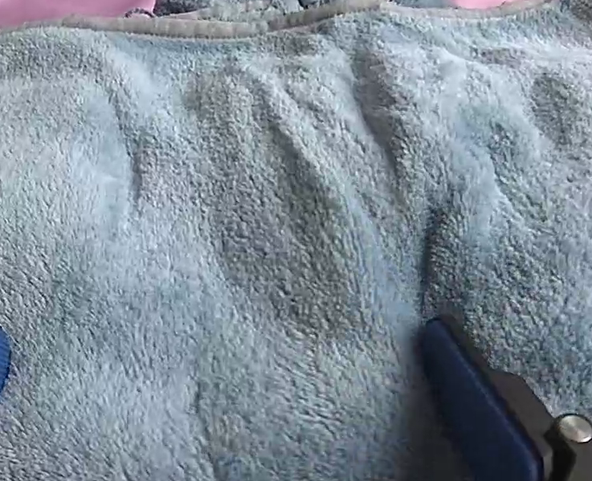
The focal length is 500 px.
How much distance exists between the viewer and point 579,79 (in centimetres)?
15.4

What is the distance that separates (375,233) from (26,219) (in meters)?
0.09

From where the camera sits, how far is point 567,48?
181 mm

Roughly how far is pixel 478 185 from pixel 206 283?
0.08 m

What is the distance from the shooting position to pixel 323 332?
4.40 inches

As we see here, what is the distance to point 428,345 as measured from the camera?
0.357 ft

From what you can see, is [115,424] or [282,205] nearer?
[115,424]

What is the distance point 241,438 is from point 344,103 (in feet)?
0.32

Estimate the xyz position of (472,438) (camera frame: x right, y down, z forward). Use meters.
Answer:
(0.037, 0.040, 0.090)

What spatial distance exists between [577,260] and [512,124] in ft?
0.17

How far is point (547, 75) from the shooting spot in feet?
0.52

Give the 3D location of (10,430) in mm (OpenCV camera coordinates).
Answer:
(-60, 44, 89)

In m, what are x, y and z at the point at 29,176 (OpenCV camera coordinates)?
(-0.074, -0.017, 0.123)

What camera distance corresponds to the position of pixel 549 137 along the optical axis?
0.476ft

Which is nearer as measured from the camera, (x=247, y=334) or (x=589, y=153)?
(x=247, y=334)

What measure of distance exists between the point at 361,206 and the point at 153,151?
0.202ft

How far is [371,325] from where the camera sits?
0.371 ft

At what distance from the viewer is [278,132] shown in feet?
0.45

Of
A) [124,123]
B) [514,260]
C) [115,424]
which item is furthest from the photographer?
[124,123]

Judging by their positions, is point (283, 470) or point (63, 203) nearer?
point (283, 470)

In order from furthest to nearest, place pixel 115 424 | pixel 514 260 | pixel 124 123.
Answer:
1. pixel 124 123
2. pixel 514 260
3. pixel 115 424

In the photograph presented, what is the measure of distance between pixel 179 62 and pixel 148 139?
4.0cm

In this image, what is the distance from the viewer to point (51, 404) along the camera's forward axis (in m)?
0.09
